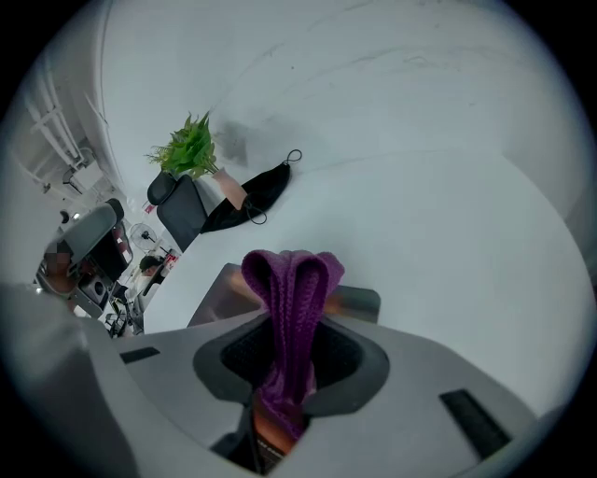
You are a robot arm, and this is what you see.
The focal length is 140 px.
**Which has the larger depth value, the bunched purple cloth at (289, 286) or pixel (321, 165)? Format: JSON**
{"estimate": "pixel (321, 165)"}

**Which has the larger depth value, pixel (325, 155) or pixel (315, 223)? Format: JSON**
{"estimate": "pixel (325, 155)"}

**Which has the larger depth value, pixel (399, 297) or pixel (364, 285)? Format: JSON**
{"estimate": "pixel (364, 285)"}

**Which has the larger depth value, pixel (192, 319) or pixel (229, 192)? Format: JSON**
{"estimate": "pixel (229, 192)"}

